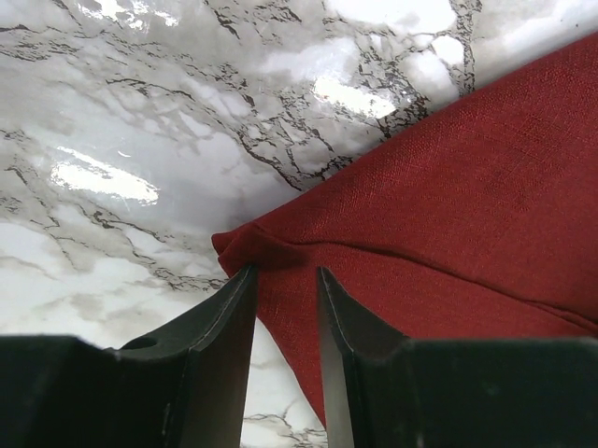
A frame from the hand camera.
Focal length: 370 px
Q1. Would you say the napkin @ (448, 187) is less than 200 mm from the gripper's fingertips?
A1. Yes.

